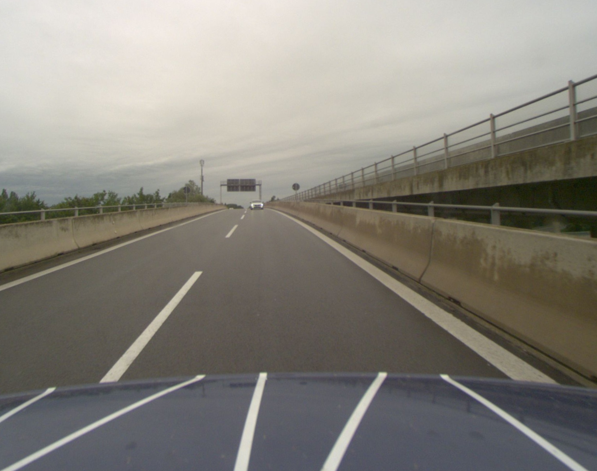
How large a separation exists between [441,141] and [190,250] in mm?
8841

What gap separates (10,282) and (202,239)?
6.82 meters

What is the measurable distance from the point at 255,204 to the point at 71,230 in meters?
39.7

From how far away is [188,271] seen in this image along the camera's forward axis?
7.82 m

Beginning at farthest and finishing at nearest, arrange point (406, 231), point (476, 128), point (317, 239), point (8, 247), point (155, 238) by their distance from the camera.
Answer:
1. point (155, 238)
2. point (317, 239)
3. point (476, 128)
4. point (8, 247)
5. point (406, 231)

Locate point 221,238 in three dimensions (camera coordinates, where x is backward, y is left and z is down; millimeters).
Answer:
(-13556, 3076, 112)

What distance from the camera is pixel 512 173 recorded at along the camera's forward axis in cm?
832

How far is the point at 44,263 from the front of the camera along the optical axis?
8582 mm

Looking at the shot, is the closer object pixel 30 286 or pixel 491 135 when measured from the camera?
pixel 30 286

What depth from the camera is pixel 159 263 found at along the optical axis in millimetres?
9073

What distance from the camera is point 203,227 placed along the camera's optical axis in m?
18.8

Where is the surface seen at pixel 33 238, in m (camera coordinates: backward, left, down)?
(-8.37, 6.74, 0.10)

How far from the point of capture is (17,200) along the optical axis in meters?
40.2

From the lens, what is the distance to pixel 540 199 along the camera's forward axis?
40.4 feet

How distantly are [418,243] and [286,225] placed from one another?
13.0 meters

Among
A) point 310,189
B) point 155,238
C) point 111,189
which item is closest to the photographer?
point 155,238

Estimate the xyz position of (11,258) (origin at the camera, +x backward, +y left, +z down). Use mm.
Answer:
(-7591, 6611, 539)

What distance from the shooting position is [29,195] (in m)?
40.8

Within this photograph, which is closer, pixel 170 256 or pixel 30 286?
pixel 30 286

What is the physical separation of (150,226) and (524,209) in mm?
15917

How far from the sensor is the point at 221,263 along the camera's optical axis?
28.8 feet

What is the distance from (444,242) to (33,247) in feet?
30.4

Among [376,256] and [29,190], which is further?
[29,190]
